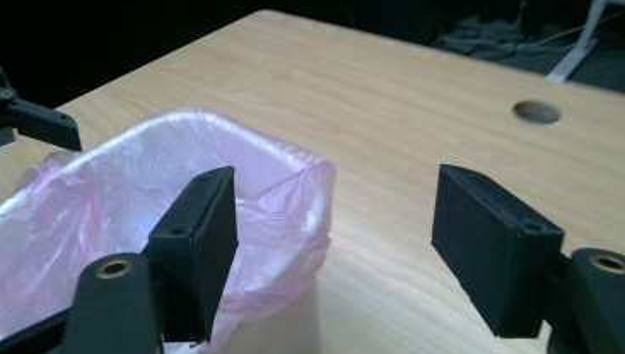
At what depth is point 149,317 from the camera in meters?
0.053

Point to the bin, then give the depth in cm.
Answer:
[140, 221], 19.1 cm

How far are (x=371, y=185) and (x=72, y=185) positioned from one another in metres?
0.261

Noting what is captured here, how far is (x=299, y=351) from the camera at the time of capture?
219mm

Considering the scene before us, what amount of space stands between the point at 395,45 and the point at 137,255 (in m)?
0.591

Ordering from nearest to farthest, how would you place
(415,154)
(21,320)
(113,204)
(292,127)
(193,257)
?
(193,257) < (21,320) < (113,204) < (415,154) < (292,127)

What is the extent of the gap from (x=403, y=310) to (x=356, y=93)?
0.994ft

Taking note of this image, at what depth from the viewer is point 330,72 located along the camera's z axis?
1.778 feet

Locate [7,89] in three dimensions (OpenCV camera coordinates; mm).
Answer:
(-184, -53, 217)

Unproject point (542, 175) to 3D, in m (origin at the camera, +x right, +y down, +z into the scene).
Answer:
(0.224, -0.002, 0.364)

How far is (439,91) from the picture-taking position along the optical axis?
482mm

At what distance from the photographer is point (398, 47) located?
0.584m

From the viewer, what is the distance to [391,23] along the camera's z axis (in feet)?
5.505

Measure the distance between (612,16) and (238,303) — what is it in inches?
90.45

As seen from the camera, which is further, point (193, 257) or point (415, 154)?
point (415, 154)

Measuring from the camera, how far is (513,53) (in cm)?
183.9

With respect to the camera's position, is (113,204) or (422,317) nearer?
(113,204)

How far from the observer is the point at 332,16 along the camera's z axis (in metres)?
1.671
